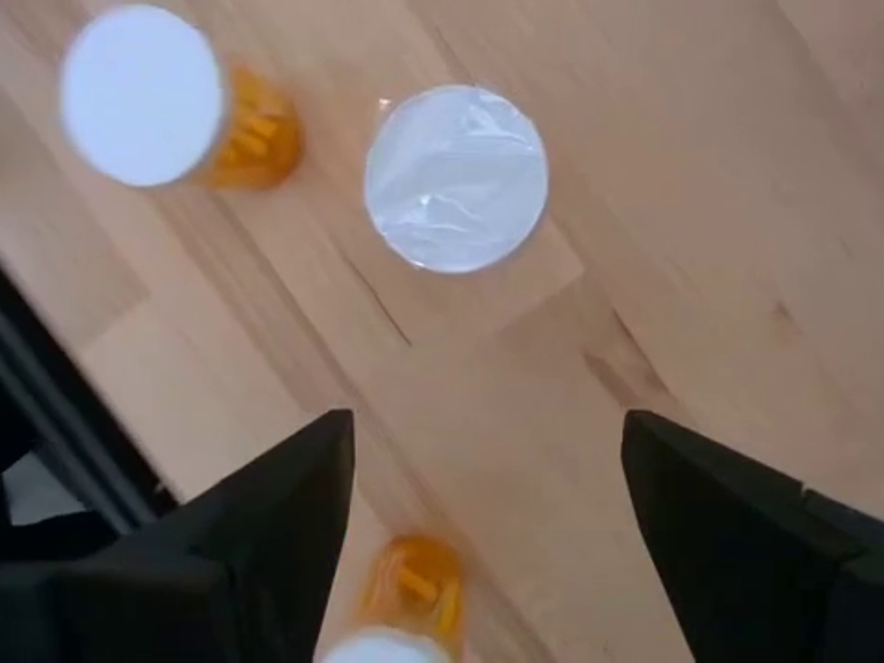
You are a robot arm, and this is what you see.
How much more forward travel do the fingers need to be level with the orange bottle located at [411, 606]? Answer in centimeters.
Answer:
roughly 5.3 centimeters
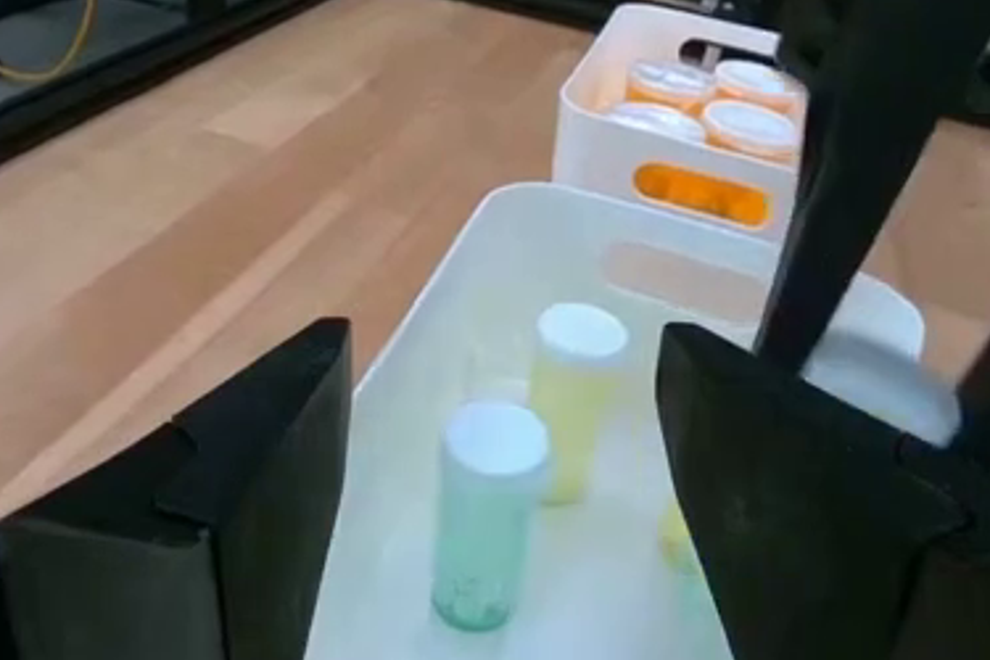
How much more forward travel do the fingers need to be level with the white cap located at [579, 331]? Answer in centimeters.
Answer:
roughly 13.1 centimeters
